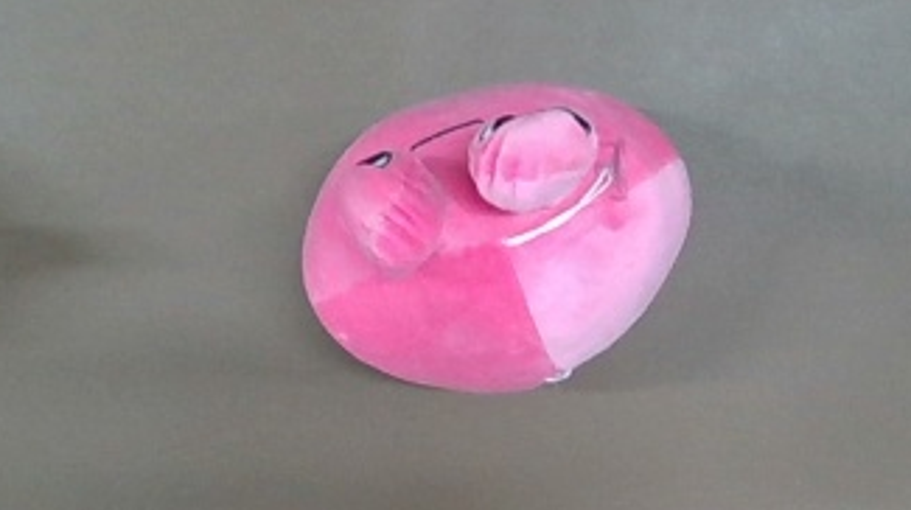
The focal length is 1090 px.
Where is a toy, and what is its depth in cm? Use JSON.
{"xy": [497, 225], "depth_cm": 44.7}
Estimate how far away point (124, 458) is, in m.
0.633
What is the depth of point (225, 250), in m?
0.611
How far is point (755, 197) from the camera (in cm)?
60.0
